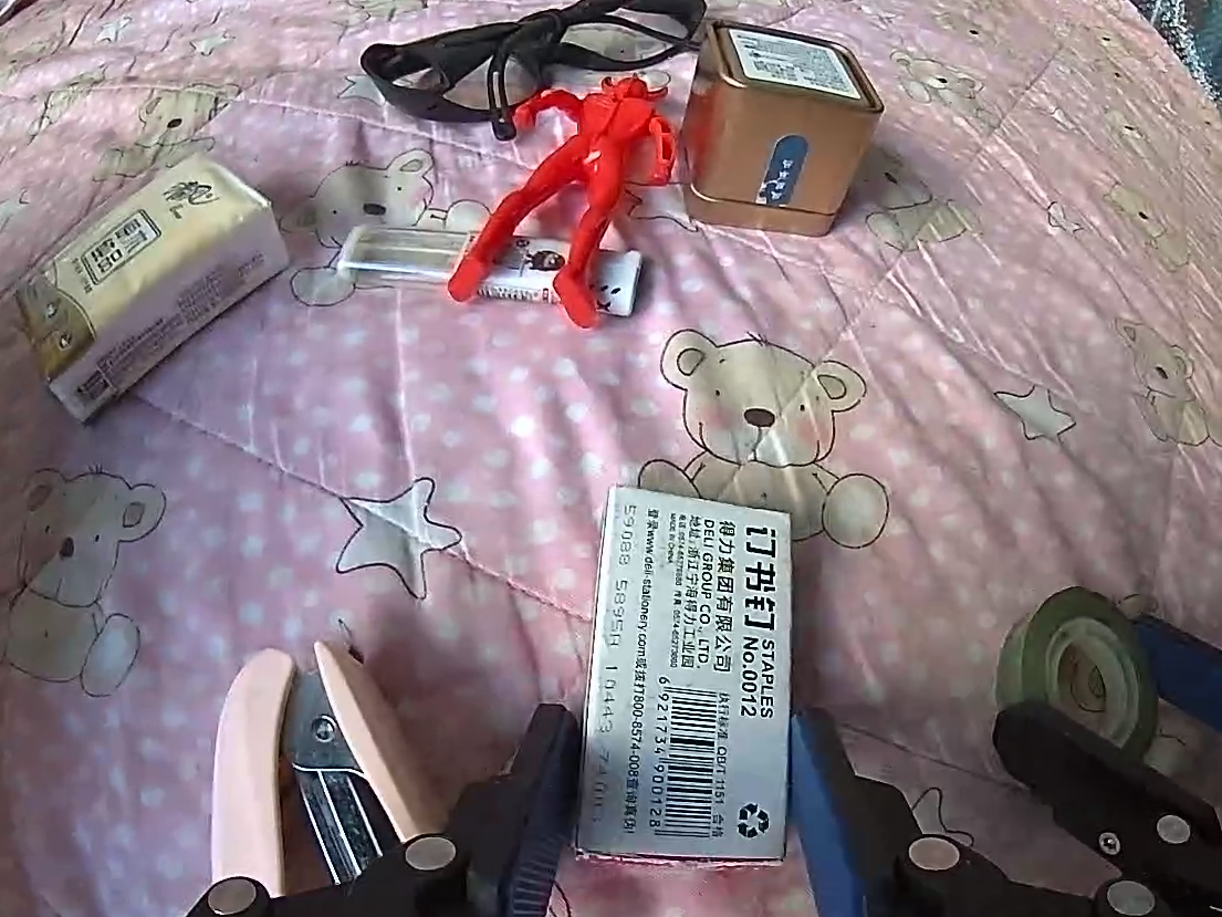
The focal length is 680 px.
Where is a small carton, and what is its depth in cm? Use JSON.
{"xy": [143, 275], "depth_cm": 12.1}
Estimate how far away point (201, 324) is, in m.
0.142
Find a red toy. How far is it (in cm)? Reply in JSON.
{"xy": [611, 121], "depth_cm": 18.2}
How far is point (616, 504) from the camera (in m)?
0.133
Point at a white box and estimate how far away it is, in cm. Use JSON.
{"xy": [690, 659], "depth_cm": 12.3}
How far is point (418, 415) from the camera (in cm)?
14.7
